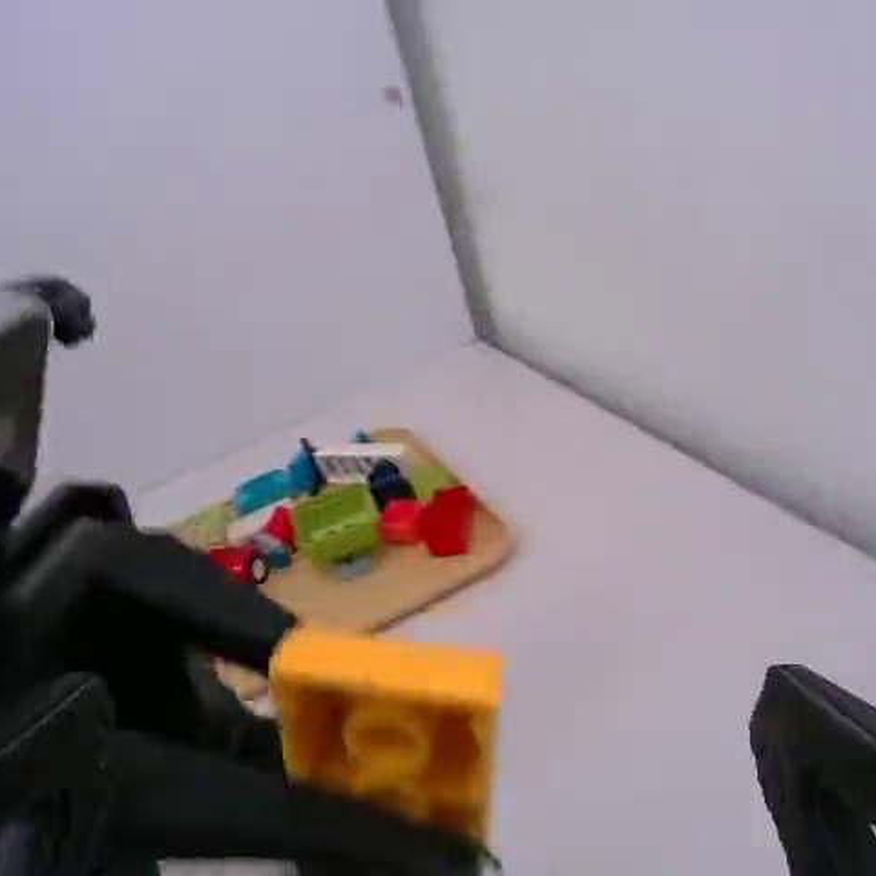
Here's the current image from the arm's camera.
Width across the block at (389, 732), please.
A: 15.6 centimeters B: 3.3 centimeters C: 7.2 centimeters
B: 3.3 centimeters
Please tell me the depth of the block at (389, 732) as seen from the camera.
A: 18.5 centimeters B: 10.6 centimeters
B: 10.6 centimeters
